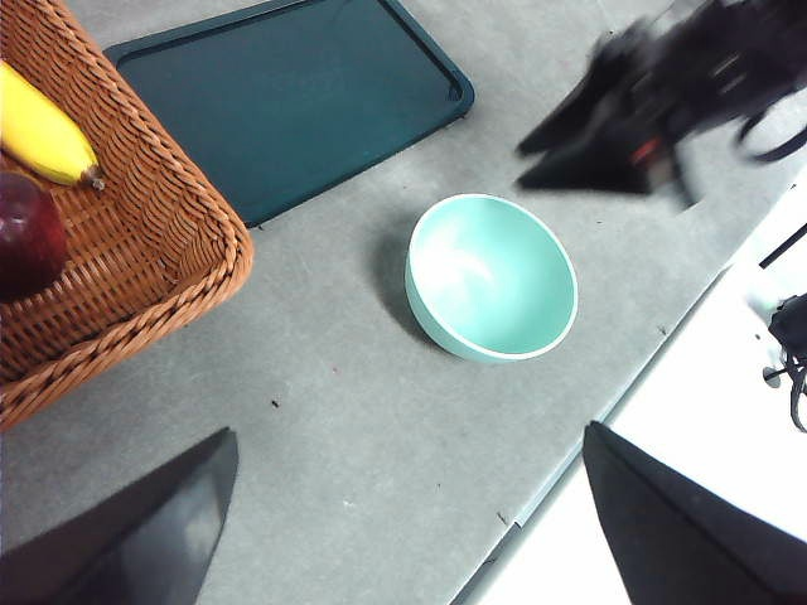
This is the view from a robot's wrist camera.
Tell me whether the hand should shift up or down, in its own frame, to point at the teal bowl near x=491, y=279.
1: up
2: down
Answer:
2
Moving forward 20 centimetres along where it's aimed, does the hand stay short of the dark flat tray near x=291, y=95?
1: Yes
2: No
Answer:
1
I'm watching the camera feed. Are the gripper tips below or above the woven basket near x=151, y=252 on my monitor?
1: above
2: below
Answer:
2
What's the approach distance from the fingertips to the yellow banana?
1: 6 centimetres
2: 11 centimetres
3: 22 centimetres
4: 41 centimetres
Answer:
3
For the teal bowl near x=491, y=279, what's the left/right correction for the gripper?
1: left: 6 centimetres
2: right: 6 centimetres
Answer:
2
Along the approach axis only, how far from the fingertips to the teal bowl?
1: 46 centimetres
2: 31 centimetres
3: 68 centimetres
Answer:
2
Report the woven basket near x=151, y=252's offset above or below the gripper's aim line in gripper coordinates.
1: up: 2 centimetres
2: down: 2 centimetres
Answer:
2
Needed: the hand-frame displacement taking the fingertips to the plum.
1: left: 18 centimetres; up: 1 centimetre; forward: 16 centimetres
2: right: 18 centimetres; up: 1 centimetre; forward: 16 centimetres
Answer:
1
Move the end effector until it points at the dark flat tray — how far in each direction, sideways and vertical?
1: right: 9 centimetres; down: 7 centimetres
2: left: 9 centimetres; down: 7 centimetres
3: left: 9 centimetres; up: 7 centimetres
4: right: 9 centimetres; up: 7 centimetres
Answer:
3
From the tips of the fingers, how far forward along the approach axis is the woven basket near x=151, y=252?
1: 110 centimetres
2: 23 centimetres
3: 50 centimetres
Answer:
2
